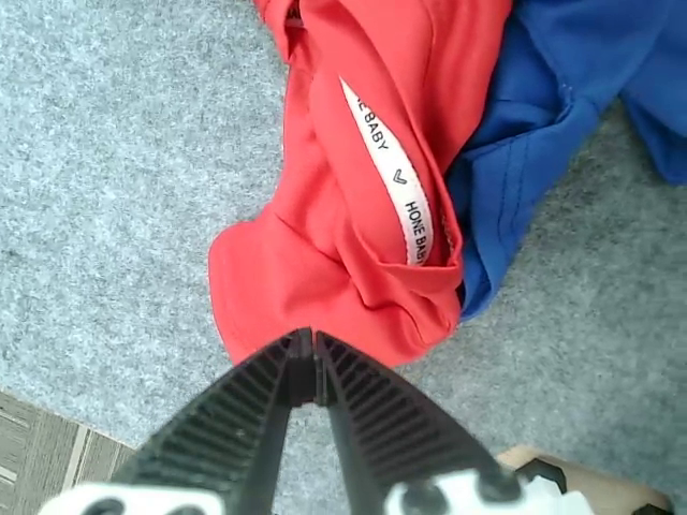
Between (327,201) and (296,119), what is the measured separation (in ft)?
0.18

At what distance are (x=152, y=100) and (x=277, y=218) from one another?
9.9 cm

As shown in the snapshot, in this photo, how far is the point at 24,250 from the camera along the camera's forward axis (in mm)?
249

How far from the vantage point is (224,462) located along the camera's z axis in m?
0.08

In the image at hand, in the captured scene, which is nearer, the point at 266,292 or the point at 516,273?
the point at 266,292

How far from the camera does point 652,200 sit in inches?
7.87

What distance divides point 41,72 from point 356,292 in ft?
0.60

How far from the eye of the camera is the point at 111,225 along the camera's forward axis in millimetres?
240

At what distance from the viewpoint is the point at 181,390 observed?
0.820ft

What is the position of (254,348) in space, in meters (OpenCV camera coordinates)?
(-0.040, 0.041, 0.224)

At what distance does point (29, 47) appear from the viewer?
229 millimetres

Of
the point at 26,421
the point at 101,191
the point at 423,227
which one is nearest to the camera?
the point at 423,227

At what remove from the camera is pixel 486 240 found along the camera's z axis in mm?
184

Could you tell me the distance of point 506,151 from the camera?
16.3 cm

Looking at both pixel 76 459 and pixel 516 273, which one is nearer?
pixel 516 273

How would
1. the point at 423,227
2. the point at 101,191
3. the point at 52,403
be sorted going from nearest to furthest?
the point at 423,227 < the point at 101,191 < the point at 52,403

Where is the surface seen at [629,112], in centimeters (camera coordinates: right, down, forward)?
(11.4, -5.8, 19.2)

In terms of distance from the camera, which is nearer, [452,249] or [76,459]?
[452,249]

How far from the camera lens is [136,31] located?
22.0 centimetres

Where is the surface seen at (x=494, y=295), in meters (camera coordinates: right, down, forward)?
(0.062, 0.015, 0.197)

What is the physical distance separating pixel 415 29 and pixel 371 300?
3.93 inches

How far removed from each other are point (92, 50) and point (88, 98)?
0.84 inches

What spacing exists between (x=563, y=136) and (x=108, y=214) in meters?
0.20
